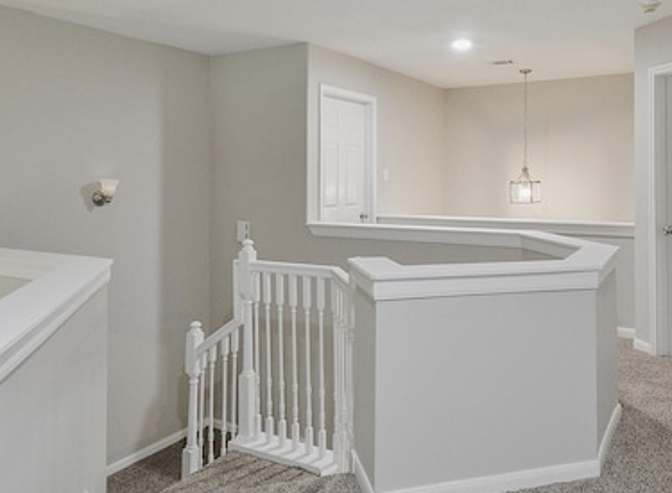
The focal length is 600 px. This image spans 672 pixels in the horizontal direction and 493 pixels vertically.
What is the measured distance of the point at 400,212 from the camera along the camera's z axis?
625 centimetres

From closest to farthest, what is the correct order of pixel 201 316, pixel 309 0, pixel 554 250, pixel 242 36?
pixel 554 250
pixel 309 0
pixel 242 36
pixel 201 316

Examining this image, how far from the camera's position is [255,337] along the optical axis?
13.7ft

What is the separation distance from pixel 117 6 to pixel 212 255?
237 cm

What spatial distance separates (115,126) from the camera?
484cm

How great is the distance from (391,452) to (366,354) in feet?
1.18

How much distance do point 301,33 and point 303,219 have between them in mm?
1483

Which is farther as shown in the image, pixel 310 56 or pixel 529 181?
pixel 529 181

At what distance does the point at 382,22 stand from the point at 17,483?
3.52 m

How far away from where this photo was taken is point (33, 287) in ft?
6.97

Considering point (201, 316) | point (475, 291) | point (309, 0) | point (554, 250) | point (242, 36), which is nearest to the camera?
point (475, 291)

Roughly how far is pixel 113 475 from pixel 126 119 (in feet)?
8.82

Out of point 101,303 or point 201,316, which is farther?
point 201,316

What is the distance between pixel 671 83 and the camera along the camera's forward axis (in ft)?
12.8

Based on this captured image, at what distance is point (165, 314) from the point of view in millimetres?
5330

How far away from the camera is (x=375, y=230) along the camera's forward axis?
15.2 feet

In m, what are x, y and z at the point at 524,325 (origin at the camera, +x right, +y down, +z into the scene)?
(0.72, 0.30, 2.29)

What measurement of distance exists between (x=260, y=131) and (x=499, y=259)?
240 centimetres

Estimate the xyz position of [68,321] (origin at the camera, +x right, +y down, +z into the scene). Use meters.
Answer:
(-0.87, 0.24, 2.14)

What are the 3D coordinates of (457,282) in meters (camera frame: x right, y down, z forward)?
(0.45, 0.13, 2.21)

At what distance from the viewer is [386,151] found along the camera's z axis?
598 cm

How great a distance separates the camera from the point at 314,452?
363 cm
